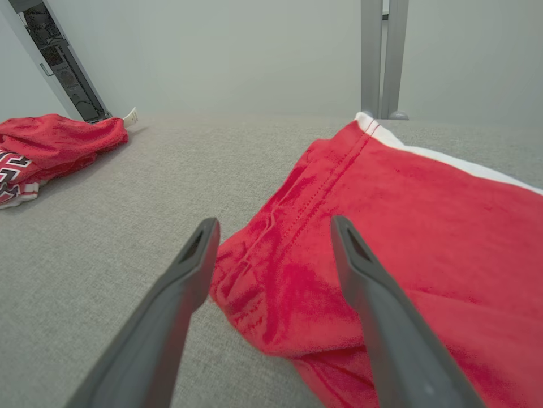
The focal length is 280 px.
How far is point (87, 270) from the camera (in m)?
0.22
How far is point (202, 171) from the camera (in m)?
0.29
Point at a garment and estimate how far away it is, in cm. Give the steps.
Pixel: (47, 145)
Edge pixels: (24, 118), (49, 179)
Apparent size = sqrt((49 - 24)^2 + (179 - 118)^2) = 66 px
Actual size ≈ 7.4 cm
Depth = focal length * actual size / apparent size = 280 * 7.4 / 66 = 31.4 cm
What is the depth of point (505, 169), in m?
0.21
